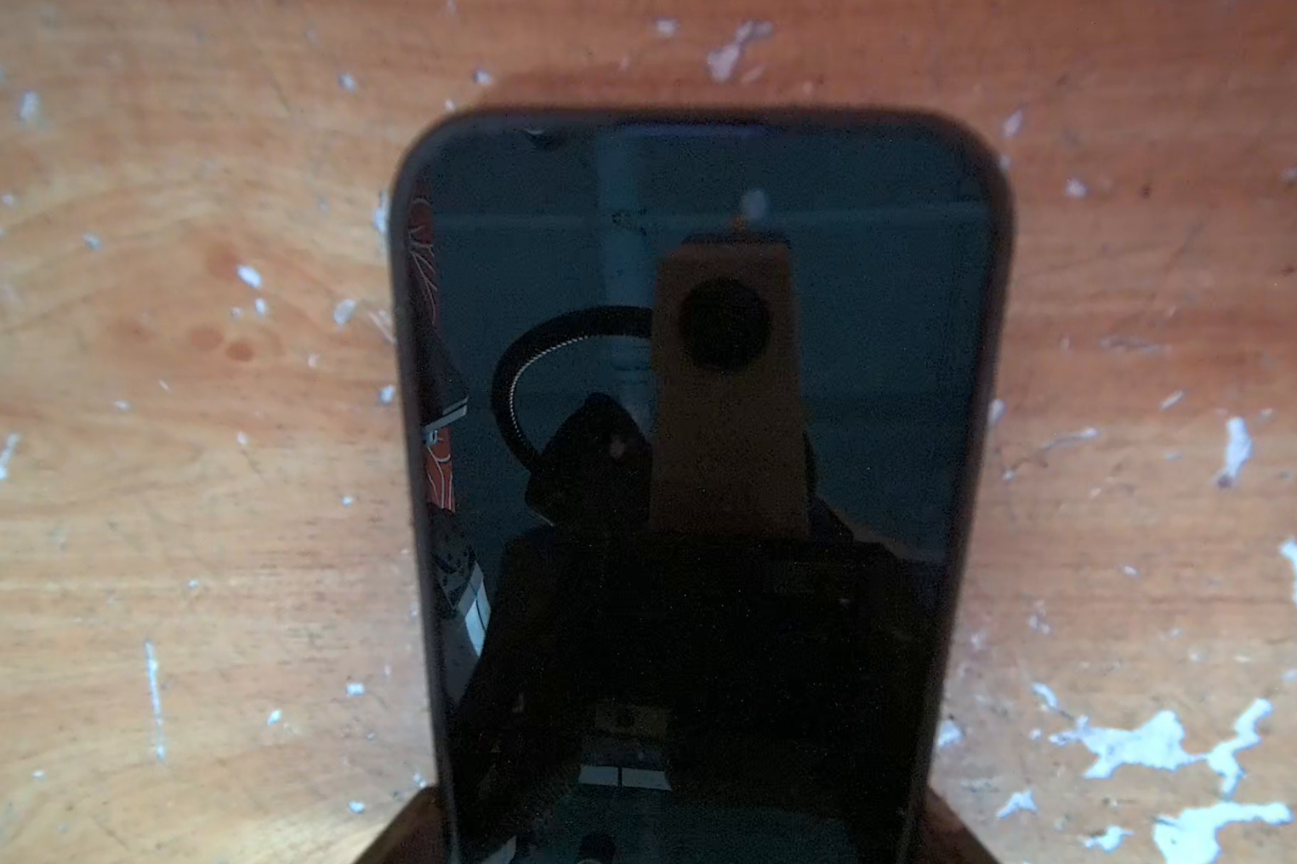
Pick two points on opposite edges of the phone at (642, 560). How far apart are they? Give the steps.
Real size: about 8.2 cm
Edges: (418, 560), (963, 560)
Size in pixels = 963 - 418 = 545 px
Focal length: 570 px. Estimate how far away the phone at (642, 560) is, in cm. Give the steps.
Depth = focal length * real size / size in pixels = 570 * 8.2 / 545 = 8.6 cm
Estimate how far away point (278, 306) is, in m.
0.083
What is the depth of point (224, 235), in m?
0.081
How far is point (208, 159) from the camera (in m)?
0.079
